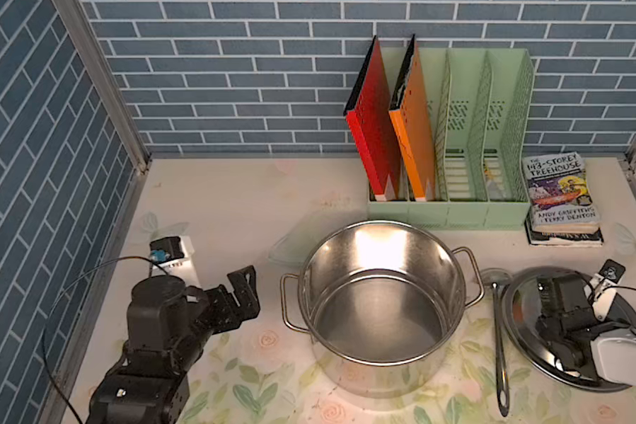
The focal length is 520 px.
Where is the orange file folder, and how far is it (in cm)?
(407, 107), 90.5 cm
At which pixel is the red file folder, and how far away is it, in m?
(368, 110), 0.902 m
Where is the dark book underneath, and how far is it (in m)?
(595, 236), 1.067 m
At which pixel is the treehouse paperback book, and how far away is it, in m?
(561, 202), 1.087 m
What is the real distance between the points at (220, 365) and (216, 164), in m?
0.494
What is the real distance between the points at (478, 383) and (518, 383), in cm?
6.8
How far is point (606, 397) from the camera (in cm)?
86.3
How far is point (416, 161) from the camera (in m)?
0.960
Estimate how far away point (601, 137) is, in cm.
123.8
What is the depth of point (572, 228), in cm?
106.3
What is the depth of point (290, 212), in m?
1.129
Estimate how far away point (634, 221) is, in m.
1.132
